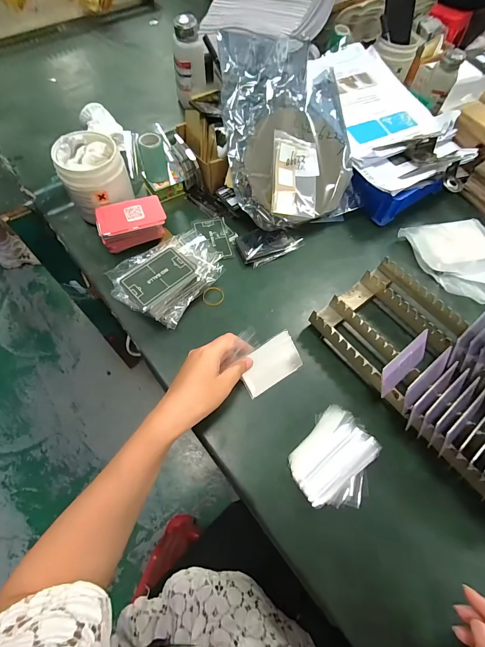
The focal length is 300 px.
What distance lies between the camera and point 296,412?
0.40 metres

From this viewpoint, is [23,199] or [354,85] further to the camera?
[354,85]

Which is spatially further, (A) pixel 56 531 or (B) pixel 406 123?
(B) pixel 406 123

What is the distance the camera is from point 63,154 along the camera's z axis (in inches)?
16.86

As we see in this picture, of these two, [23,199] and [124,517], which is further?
[23,199]

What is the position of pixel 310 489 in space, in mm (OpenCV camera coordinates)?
(76, 186, 334)

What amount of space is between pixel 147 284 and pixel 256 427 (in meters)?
0.23

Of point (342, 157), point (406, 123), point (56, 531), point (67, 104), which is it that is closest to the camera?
point (56, 531)

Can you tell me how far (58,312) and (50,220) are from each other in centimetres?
85.7

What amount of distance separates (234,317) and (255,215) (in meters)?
0.17

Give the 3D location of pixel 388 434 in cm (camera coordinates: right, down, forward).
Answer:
(18.7, 14.3, 38.5)

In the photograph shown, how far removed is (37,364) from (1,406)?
0.572ft

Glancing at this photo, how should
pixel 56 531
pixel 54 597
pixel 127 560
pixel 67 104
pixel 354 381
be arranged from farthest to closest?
pixel 127 560 > pixel 67 104 > pixel 354 381 > pixel 56 531 > pixel 54 597

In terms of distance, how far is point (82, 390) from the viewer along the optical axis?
1.11 metres

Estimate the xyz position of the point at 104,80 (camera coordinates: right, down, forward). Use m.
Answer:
(-0.320, -0.562, 0.692)

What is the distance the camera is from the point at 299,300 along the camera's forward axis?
46.9 centimetres

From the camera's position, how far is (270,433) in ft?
1.26

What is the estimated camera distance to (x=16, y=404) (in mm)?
1071

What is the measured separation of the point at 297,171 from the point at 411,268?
9.73 inches

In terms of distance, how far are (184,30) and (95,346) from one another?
99.5cm

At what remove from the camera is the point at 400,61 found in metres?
0.65

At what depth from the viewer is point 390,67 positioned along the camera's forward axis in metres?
0.64

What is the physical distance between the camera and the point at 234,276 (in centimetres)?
47.9
